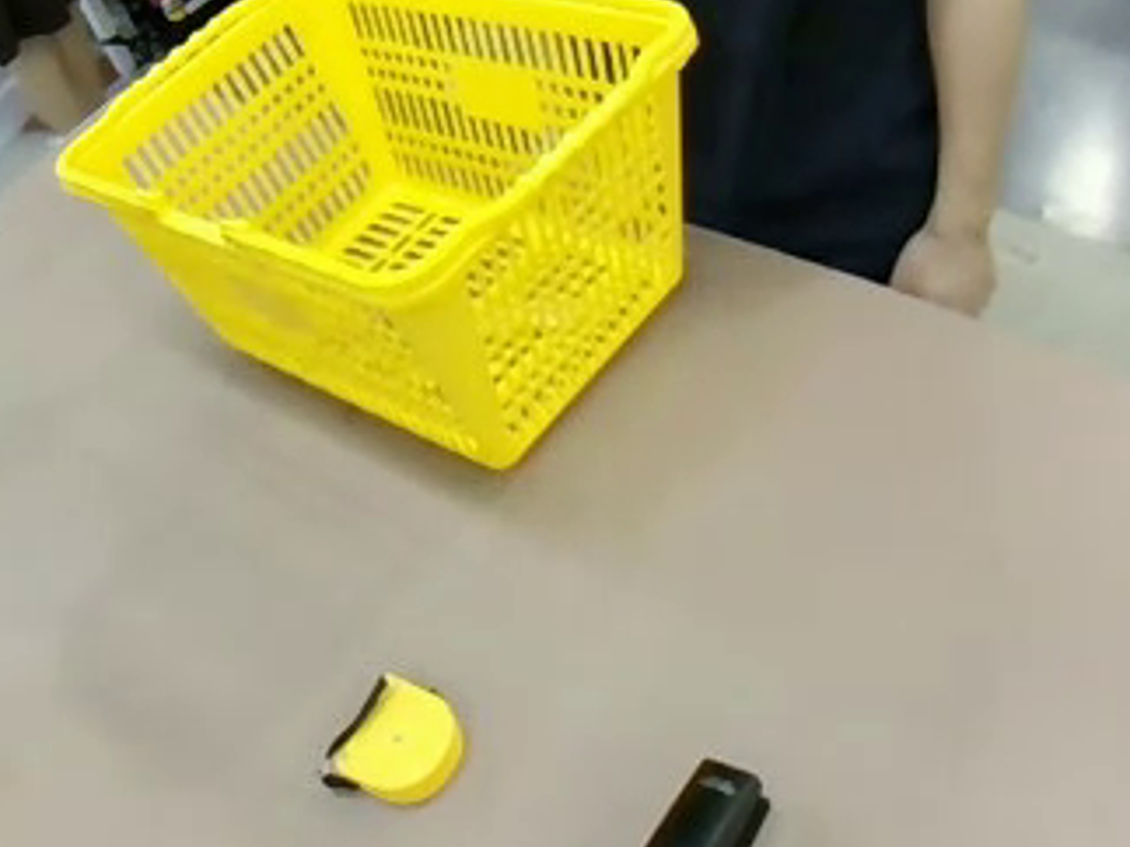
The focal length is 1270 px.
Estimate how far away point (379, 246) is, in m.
0.91
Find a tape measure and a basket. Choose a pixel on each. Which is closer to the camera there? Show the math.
Tape measure: at (400, 740), depth ~ 62.3 cm
Basket: at (393, 204), depth ~ 93.3 cm
Comparison: 62.3 < 93.3
Closer to the camera: tape measure
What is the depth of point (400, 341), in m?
0.65
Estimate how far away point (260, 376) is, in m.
0.87
